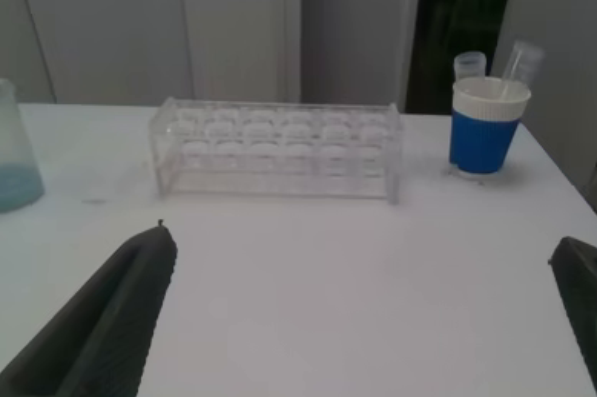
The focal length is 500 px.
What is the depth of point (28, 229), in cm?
44.7
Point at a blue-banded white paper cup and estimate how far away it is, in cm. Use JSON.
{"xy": [490, 98], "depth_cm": 50.5}
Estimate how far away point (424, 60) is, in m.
2.654
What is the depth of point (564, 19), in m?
1.387
